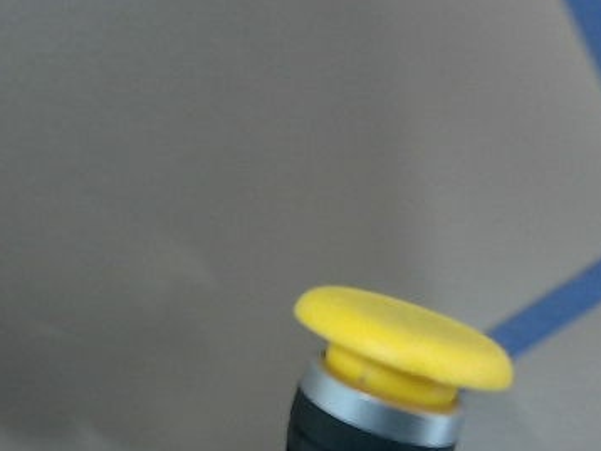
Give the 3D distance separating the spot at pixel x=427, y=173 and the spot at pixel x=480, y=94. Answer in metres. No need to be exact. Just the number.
0.02
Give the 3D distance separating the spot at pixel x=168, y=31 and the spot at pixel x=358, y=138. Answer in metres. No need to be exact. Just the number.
0.05
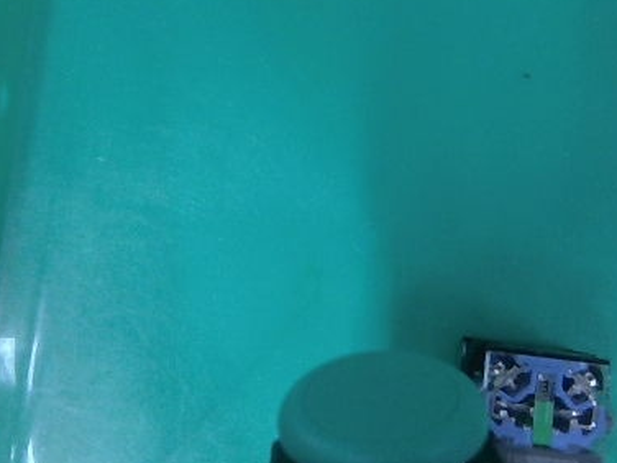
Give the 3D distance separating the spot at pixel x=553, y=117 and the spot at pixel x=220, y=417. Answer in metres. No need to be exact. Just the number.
0.13
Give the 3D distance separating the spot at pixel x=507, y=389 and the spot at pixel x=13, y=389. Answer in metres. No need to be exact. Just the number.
0.14
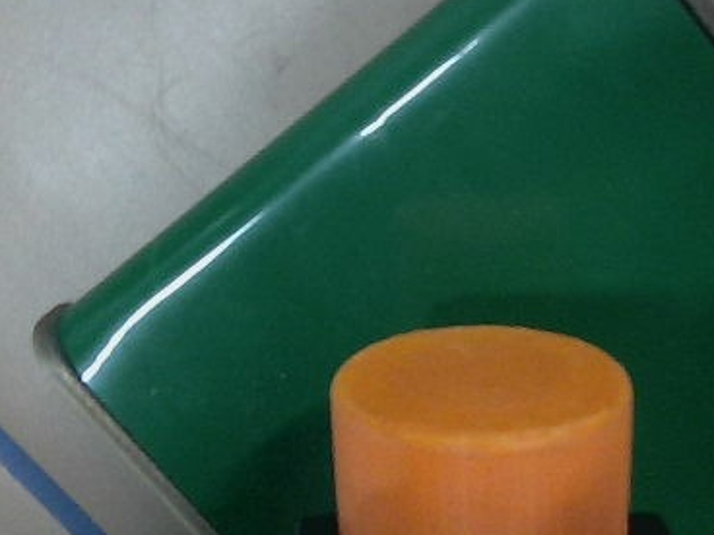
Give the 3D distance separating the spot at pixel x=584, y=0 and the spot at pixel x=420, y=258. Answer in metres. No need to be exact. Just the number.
0.06
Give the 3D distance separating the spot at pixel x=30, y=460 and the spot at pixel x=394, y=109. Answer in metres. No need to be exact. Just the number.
0.19
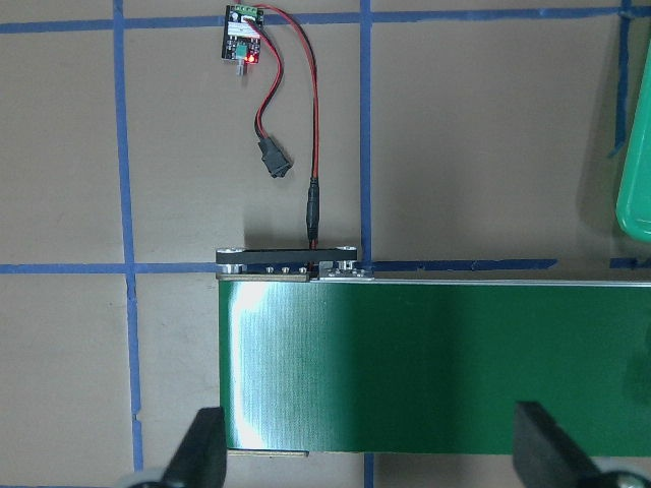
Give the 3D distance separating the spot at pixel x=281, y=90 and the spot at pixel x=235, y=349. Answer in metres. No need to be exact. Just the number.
0.25
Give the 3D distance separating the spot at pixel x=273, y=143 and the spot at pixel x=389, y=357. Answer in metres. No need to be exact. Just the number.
0.22
